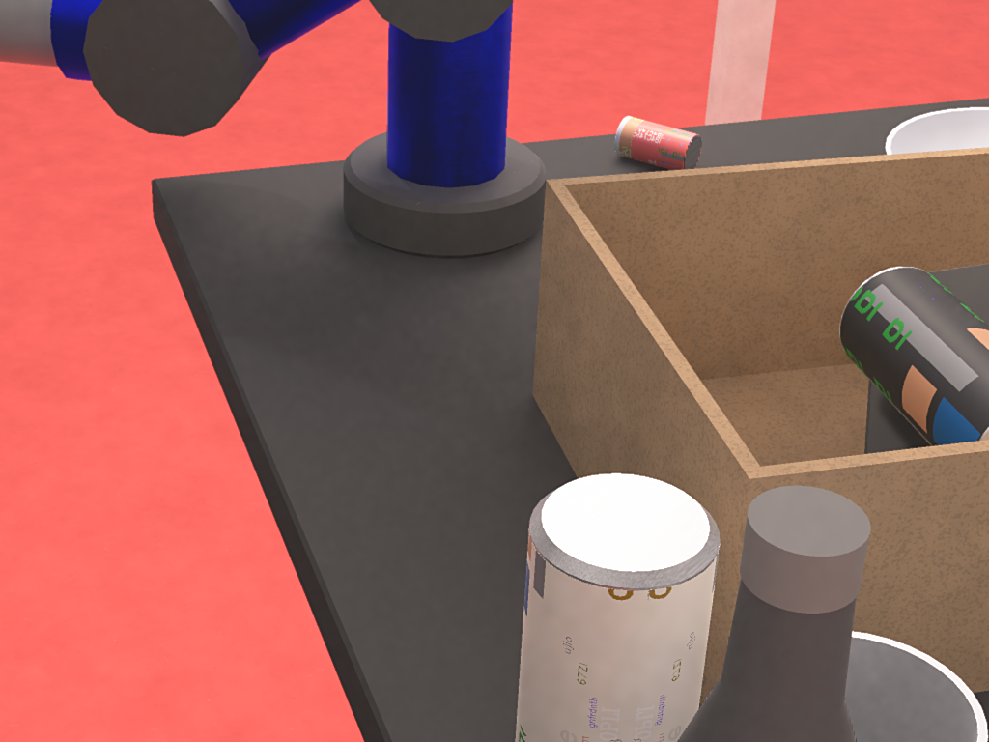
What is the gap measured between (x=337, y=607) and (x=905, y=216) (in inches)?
14.26

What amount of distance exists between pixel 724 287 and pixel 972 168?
139mm

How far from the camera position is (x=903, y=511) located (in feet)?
2.287

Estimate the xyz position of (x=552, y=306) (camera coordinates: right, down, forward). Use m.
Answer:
(0.028, -0.031, 0.894)

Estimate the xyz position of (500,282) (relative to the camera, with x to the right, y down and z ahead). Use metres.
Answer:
(0.004, -0.050, 1.049)

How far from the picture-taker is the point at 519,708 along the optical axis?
677 millimetres

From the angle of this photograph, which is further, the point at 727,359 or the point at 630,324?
the point at 727,359

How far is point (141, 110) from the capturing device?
1.046 meters

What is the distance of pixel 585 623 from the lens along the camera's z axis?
0.625m

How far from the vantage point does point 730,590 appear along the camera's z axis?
699 mm

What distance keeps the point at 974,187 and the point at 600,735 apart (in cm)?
42.4

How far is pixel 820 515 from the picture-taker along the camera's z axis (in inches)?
17.93

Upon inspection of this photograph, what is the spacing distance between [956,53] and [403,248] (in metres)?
2.775

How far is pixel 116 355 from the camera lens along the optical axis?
2.484 meters

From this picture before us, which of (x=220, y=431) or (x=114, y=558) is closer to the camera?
(x=114, y=558)

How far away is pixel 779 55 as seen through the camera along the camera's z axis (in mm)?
3565

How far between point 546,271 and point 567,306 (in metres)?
0.035

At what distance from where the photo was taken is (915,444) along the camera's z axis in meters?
0.840

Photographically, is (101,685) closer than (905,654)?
No

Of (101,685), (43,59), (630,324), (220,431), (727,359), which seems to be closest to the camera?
(630,324)

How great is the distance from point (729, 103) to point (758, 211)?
6.264 ft

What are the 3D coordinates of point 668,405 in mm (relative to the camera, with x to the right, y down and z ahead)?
(70, 14, 746)

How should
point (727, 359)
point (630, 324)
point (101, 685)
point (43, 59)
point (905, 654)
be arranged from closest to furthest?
point (905, 654), point (630, 324), point (727, 359), point (43, 59), point (101, 685)
